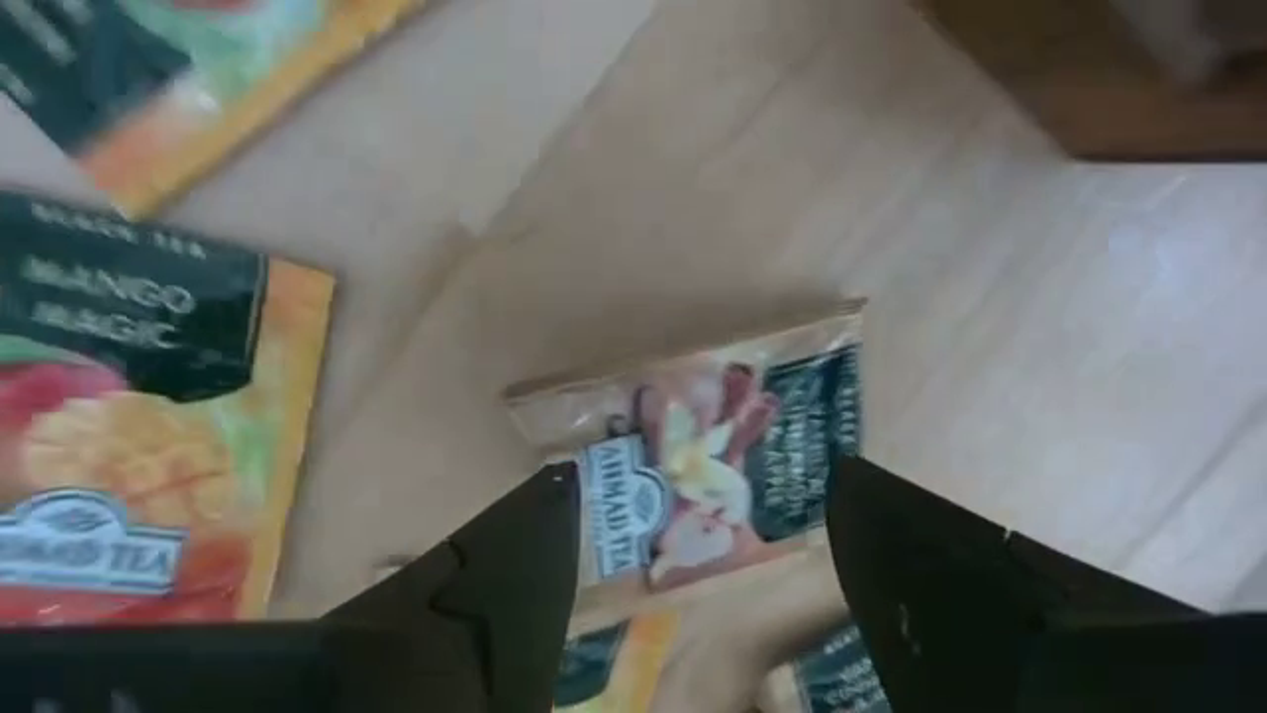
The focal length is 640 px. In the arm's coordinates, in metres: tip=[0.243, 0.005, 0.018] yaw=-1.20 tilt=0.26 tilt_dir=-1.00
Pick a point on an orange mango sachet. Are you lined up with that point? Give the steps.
Orange mango sachet: at (139, 446)
Going straight down, the gripper lands at: (662, 427)
Gap right in the image: about -0.094 m
Gap up in the image: about 0.003 m
Image right, in the arm's axes = (cos(yaw), sin(yaw)) = (cos(-1.20), sin(-1.20)) = (0.362, -0.932)
Image up, in the arm's axes = (-sin(yaw), cos(yaw)) = (0.932, 0.362)
Move = gap right * image right + gap up * image up = -0.094 * (0.362, -0.932) + 0.003 * (0.932, 0.362) = (-0.031, 0.089) m
Target = tip + move = (0.243, 0.005) + (-0.031, 0.089) = (0.212, 0.094) m
Distance to move = sqrt((-0.031)^2 + 0.089^2) = 0.094 m
Lined up (within 0.02 m)? 0.094 >= 0.02, so no
